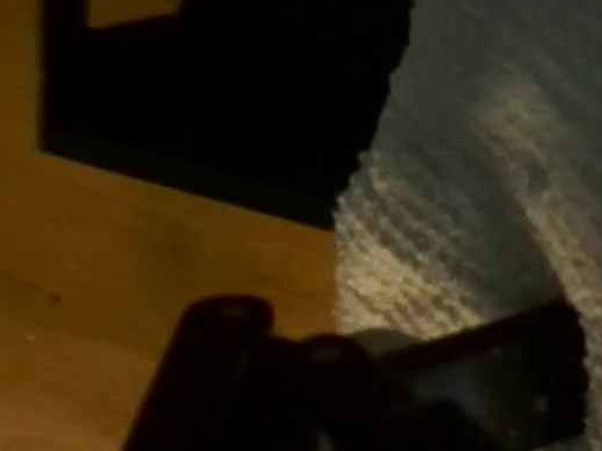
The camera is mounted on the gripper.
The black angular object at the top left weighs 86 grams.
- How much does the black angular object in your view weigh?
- The black angular object weighs 86 grams.
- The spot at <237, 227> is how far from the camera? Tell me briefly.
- Seen from the camera, the spot at <237, 227> lies at a depth of 447 mm.
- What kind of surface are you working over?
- A brown, wood-like surface
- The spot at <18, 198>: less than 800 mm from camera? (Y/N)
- Y
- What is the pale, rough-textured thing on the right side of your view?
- A towel or similar cloth
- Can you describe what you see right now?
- In dim light, I see a greyish-white textured cloth on the right, a black angular object at the top left, and dark gripper parts at the bottom, over a brown wood-like surface.
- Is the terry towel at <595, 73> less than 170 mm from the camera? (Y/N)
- Y
